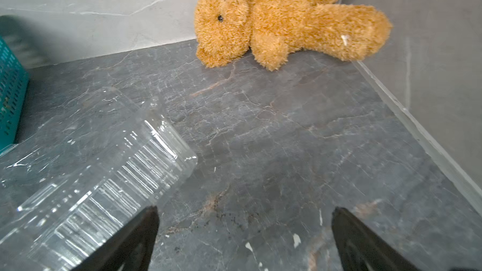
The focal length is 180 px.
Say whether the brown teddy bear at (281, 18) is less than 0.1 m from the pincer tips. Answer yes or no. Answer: no
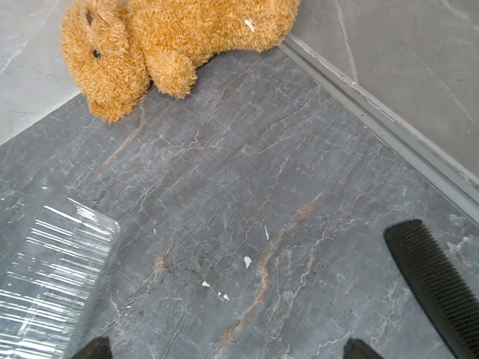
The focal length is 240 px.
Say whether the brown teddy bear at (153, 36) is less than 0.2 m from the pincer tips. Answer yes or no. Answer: no
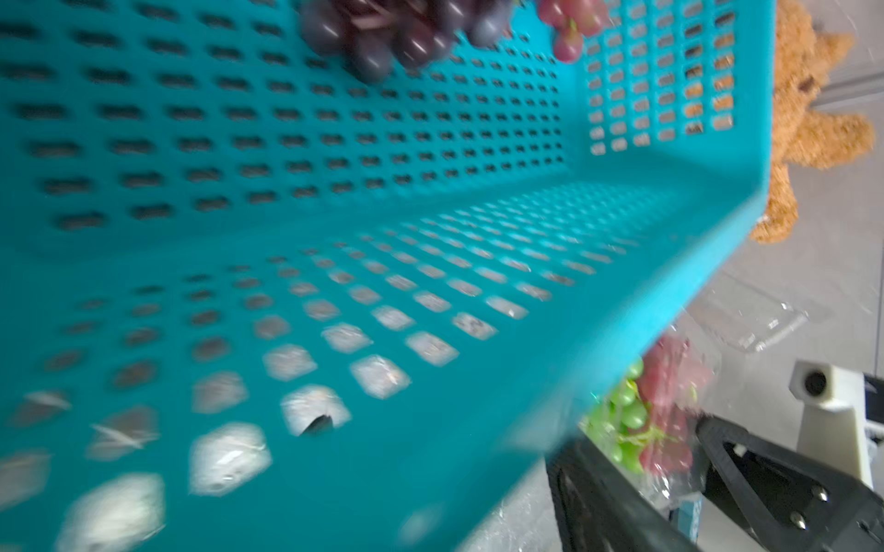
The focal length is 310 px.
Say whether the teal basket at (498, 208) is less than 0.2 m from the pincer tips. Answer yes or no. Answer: yes
